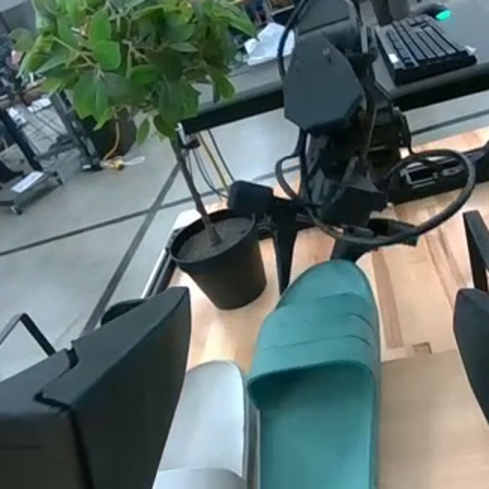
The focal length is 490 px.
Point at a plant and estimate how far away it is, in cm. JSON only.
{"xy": [131, 44], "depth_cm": 46.4}
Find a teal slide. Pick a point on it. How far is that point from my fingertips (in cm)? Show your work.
Where the fingertips would meet: at (325, 308), depth ≈ 11.0 cm
Teal slide: at (314, 377), depth ≈ 39.1 cm
Forward = object depth - fingertip depth = 39.1 - 11.0 = 28.1 cm
Right of the fingertips ≈ 1.7 cm
Down from the fingertips ≈ 10.4 cm
Total distance = √(forward² + right² + down²) = √(28.1² + 1.7² + 10.4²) = 30.0 cm
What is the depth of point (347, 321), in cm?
39.9
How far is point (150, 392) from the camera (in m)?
0.081
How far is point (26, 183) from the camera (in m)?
4.293
